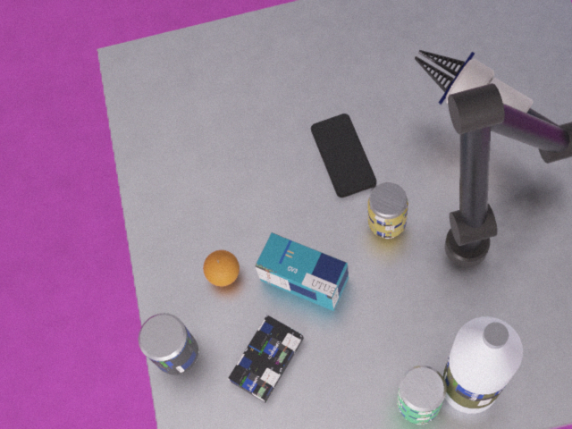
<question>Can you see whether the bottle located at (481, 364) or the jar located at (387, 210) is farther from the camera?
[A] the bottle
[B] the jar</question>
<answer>B</answer>
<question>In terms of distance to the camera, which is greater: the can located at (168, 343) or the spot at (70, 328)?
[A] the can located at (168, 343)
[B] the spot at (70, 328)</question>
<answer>B</answer>
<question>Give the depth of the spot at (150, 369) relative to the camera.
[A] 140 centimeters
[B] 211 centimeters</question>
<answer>A</answer>
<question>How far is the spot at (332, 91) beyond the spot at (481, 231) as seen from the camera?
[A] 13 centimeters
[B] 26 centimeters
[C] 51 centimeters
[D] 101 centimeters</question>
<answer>B</answer>
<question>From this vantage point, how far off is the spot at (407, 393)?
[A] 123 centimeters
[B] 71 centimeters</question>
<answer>A</answer>
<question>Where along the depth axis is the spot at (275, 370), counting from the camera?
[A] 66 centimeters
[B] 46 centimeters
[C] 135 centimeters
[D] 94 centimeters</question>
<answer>C</answer>
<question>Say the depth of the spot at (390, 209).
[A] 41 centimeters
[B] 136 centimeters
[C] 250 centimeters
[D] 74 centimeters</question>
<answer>B</answer>
